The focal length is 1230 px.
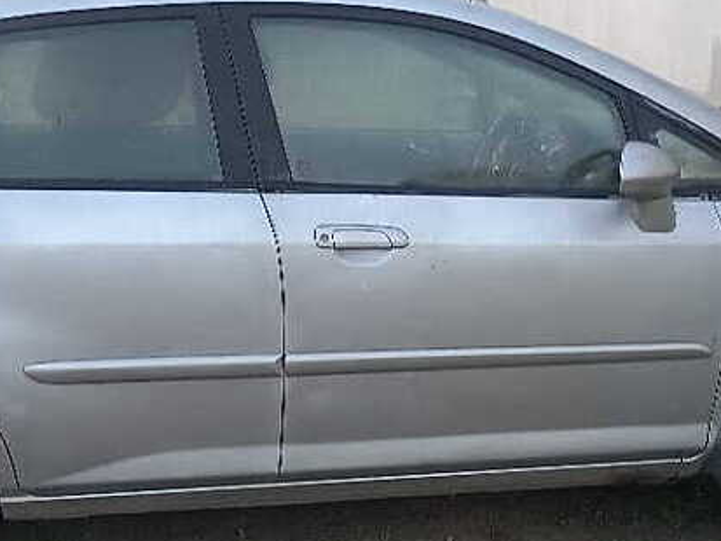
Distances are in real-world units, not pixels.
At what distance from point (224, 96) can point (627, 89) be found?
3.59 ft

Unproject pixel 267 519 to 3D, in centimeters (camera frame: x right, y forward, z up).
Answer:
(-29, 383, -78)

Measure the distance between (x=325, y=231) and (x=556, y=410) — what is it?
83 cm

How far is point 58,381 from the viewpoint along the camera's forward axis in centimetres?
305

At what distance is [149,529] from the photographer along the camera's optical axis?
3746mm

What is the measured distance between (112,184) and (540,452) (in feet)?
4.49

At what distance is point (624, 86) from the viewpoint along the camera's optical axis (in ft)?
11.1

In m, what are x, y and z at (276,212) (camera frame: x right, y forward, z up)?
(-0.21, 3.12, 0.15)

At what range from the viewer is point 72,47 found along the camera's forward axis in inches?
124

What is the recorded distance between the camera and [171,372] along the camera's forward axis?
3.10 metres

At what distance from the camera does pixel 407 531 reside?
12.3ft

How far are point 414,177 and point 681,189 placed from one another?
2.40 feet

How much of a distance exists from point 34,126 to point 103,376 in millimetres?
662

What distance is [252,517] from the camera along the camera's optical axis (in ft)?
12.6

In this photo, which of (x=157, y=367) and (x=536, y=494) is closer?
(x=157, y=367)

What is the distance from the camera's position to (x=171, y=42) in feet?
10.5

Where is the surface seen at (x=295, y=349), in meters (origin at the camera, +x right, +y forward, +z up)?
(-0.17, 3.14, -0.20)

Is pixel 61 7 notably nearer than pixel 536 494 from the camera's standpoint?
Yes

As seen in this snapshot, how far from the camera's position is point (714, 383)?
3434mm

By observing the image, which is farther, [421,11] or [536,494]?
[536,494]

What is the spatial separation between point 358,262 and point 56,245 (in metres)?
0.76
